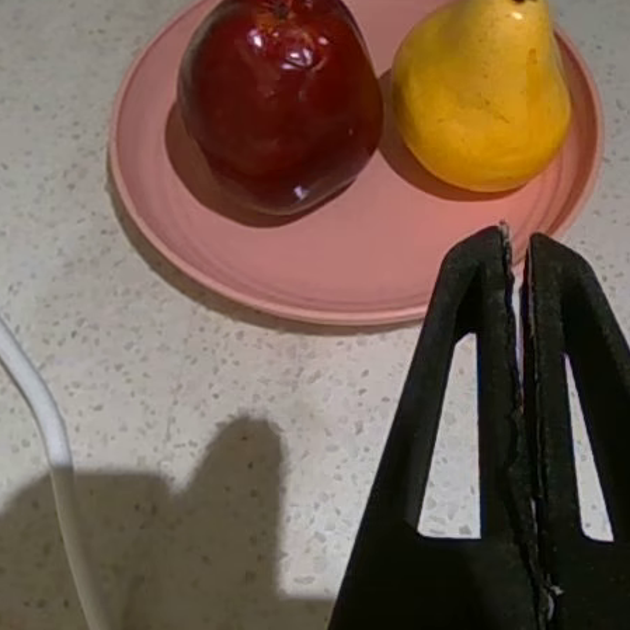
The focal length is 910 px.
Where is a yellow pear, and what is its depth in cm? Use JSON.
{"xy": [479, 87], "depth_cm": 31.5}
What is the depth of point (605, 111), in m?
0.380
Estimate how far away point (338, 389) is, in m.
0.309
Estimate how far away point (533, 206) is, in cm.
34.6
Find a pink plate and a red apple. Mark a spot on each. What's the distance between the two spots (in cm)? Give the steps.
Pink plate: pixel (336, 267), depth ≈ 33.2 cm
Red apple: pixel (279, 98), depth ≈ 28.8 cm
Offset across the image ≈ 5.3 cm
Depth offset = 33.2 − 28.8 = 4.4 cm
Straight-line distance = √(offset across the image² + depth offset²) = √(5.3² + 4.4²) = 6.9 cm
